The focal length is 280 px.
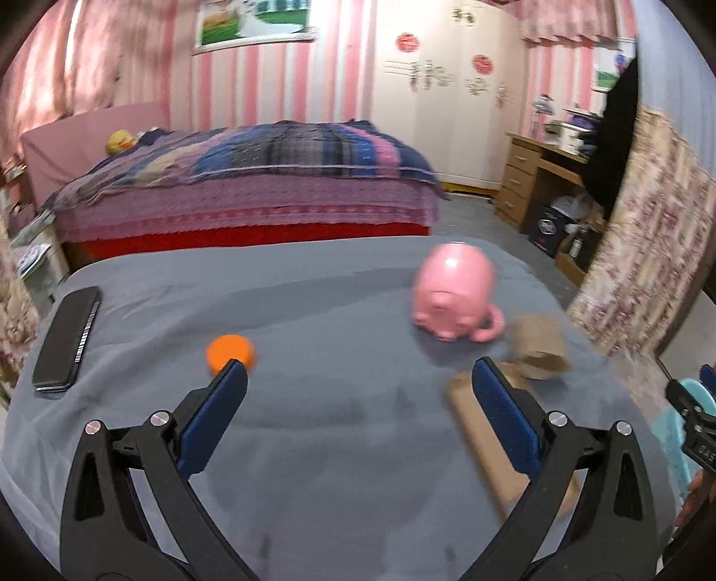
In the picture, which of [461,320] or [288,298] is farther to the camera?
[288,298]

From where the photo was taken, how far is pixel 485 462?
15.0cm

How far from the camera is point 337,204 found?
107.6 cm

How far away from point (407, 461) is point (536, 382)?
0.14 m

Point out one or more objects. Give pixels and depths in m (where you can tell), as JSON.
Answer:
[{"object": "wooden desk", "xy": [533, 179], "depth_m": 1.621}, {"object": "orange bottle cap", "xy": [230, 353]}, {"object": "grey-covered table", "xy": [339, 447], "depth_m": 0.165}, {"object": "pink pig-shaped mug", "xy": [454, 293], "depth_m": 0.227}, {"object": "crumpled brown paper tube", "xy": [539, 347], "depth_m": 0.199}, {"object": "flat brown cardboard tray", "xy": [497, 452]}]

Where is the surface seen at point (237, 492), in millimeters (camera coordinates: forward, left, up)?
(127, 77, -133)

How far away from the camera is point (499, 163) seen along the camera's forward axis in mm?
2402

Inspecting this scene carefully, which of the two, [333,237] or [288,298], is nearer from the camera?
[288,298]

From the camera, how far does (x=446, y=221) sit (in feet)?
6.15

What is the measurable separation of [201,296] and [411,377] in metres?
0.23

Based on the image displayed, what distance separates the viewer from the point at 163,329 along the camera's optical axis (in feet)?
0.73

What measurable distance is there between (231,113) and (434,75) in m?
2.09

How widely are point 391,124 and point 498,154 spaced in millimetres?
1170

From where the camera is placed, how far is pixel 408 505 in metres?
0.13

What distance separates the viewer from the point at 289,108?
7.916ft

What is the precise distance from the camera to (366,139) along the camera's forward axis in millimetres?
1154

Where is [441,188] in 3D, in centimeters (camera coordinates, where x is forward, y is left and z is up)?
(108.3, -35.2, 40.6)

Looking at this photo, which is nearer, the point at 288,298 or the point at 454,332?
the point at 454,332
